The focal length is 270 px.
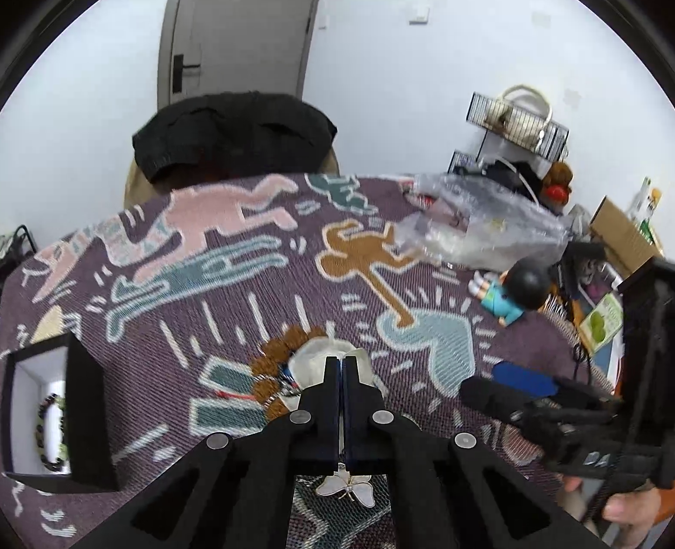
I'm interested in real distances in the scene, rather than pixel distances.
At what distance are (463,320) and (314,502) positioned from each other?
24.2cm

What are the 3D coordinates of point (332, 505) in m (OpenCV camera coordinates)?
(-0.003, 0.153, 0.127)

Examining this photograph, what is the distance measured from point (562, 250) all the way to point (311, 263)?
35.8 cm

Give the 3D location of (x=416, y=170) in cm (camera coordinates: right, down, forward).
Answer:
(30.7, -41.3, 96.3)

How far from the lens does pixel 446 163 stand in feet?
2.754

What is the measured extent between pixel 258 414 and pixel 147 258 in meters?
0.245

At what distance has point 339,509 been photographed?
0.412 ft

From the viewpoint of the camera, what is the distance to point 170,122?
0.428 m

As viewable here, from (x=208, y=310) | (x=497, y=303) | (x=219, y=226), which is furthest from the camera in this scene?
(x=219, y=226)

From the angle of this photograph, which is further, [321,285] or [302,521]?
[321,285]

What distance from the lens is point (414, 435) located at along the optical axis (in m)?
0.066

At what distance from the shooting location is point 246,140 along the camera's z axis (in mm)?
514

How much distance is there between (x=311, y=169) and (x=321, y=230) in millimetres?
264

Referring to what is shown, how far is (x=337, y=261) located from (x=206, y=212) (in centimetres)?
20.4

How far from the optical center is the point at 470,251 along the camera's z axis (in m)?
0.291

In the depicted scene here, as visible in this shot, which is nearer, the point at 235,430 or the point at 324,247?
the point at 235,430

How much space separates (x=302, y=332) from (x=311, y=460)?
136 millimetres

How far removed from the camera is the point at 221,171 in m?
0.521

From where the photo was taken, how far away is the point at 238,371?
0.643ft

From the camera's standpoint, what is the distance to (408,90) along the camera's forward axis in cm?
84.3

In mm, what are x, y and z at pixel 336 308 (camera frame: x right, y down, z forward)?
(-1, 34, 263)

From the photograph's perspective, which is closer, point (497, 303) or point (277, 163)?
point (497, 303)

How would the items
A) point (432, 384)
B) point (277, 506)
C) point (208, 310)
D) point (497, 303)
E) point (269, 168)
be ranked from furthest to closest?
point (269, 168)
point (497, 303)
point (208, 310)
point (432, 384)
point (277, 506)
